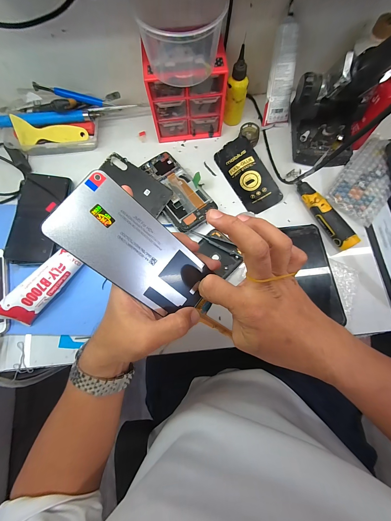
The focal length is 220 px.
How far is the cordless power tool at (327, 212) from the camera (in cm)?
36.7
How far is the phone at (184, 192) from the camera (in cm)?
38.0
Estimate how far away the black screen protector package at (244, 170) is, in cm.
39.9
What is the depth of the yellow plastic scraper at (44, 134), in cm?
39.7
